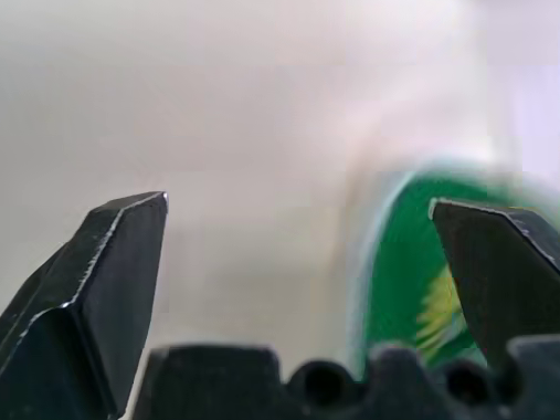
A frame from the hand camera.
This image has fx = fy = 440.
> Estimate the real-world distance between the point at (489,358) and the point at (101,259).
Estimated: 0.069 meters.
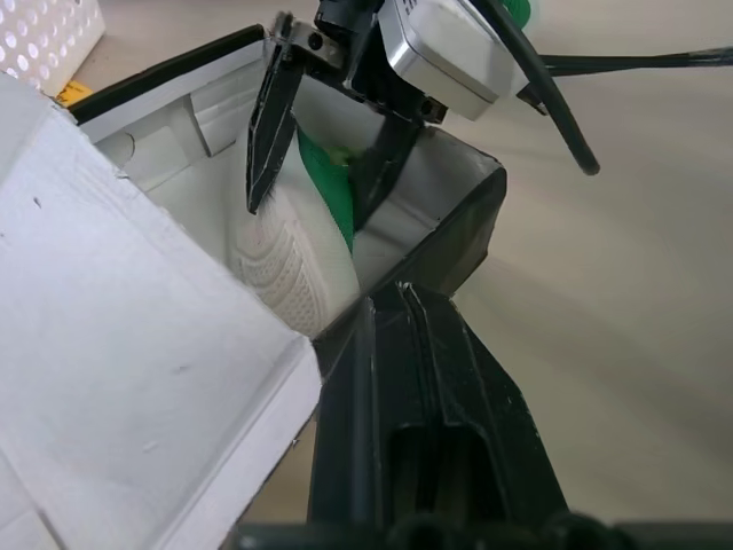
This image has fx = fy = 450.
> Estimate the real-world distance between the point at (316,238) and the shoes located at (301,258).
Estimated: 0.009 meters.
